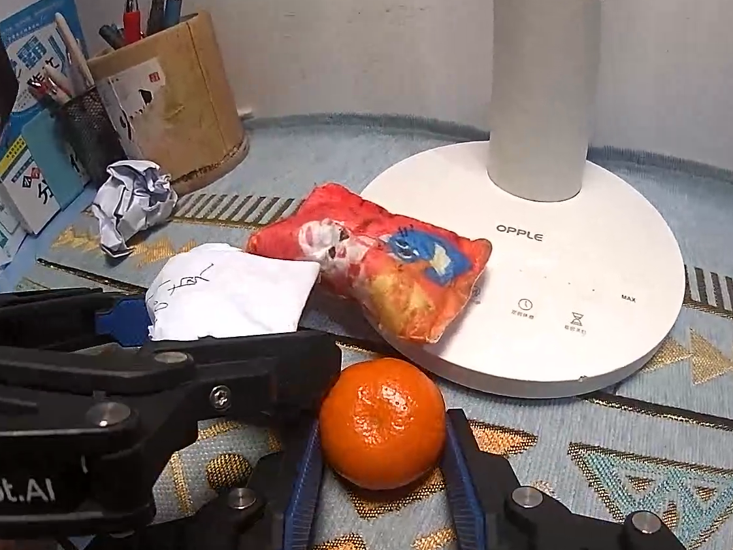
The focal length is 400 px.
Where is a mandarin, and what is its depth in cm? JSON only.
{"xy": [383, 422], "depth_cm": 10.5}
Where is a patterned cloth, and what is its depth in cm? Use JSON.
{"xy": [700, 476], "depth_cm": 10.1}
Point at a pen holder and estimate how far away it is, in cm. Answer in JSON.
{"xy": [178, 97], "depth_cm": 20.6}
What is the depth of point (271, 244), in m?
0.138
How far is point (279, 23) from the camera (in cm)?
21.8
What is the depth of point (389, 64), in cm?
22.3
